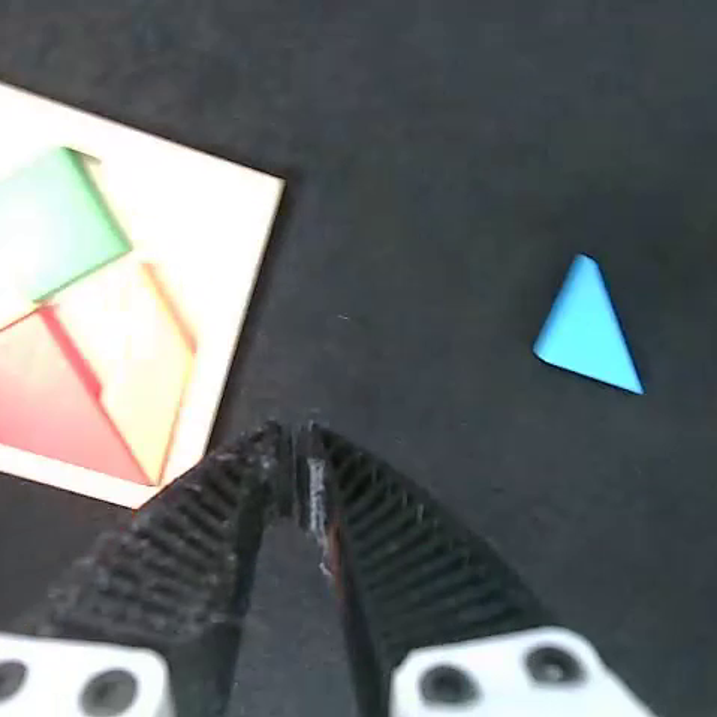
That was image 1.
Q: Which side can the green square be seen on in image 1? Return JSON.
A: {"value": "left"}
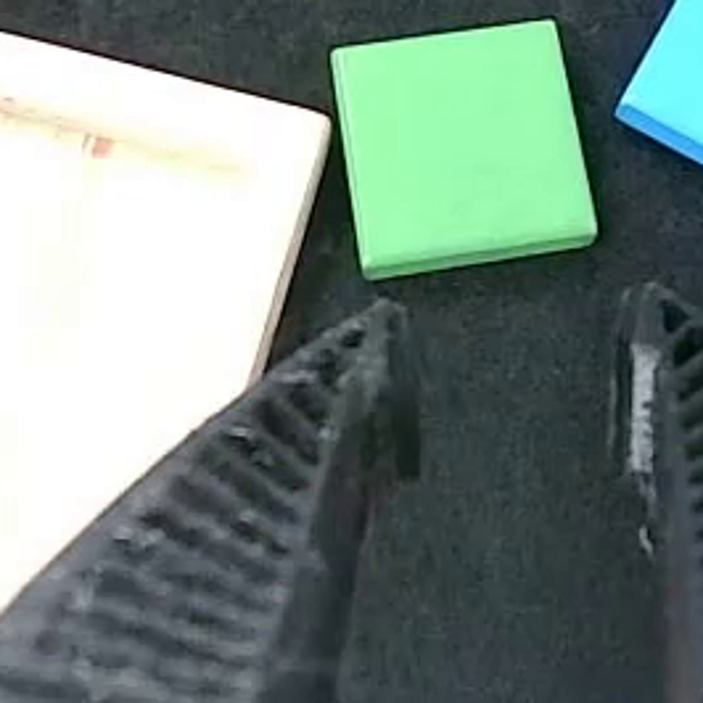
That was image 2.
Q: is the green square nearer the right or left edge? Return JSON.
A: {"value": "right"}
